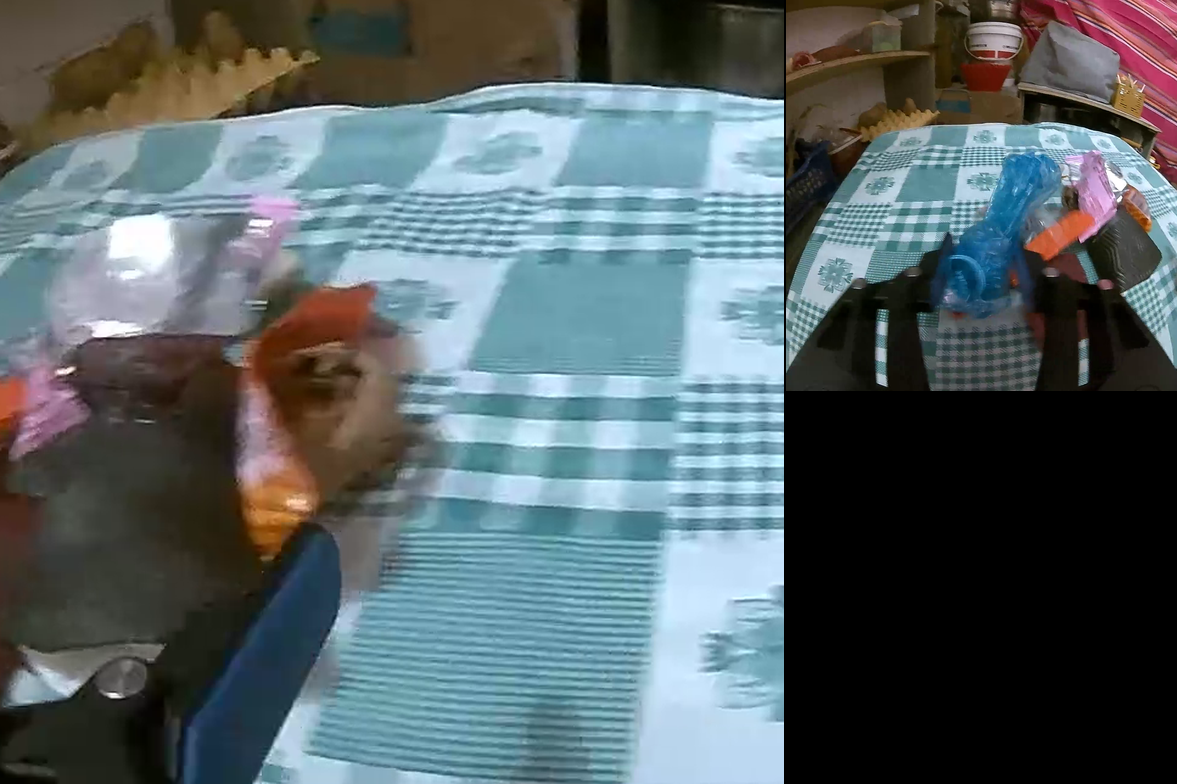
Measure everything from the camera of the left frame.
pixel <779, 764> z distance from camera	14.4 cm.
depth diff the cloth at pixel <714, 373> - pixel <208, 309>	3.6 cm.
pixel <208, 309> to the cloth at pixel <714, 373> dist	17.4 cm.
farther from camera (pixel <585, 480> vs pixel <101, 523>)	Pixel <585, 480>.
